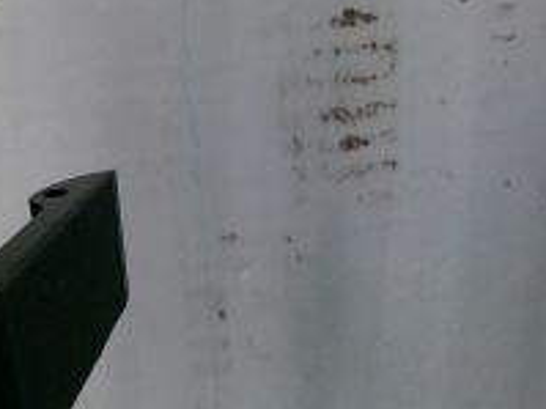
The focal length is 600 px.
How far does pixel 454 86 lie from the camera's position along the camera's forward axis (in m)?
0.21

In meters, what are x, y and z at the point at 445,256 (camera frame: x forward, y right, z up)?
(0.223, 0.066, -0.020)

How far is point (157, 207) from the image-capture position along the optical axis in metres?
0.23

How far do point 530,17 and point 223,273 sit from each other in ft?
0.48

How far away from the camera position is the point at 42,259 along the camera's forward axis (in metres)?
0.08

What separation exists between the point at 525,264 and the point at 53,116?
188mm

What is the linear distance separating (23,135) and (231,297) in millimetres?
102

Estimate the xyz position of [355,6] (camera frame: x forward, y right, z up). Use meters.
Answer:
(0.209, 0.029, 0.070)

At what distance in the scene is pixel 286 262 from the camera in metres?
0.23

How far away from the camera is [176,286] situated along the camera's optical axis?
0.24 metres

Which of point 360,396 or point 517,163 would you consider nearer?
point 517,163

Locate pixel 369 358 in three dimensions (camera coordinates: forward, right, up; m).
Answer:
(0.234, 0.038, -0.060)

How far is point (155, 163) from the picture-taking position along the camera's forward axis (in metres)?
0.23

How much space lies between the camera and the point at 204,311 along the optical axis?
237 millimetres

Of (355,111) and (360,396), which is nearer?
(355,111)

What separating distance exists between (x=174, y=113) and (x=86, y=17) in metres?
0.05

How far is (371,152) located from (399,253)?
1.58 inches

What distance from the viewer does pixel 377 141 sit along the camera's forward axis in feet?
0.71

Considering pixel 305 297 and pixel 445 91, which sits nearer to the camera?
pixel 445 91

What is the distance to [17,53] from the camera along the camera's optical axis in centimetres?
22.6
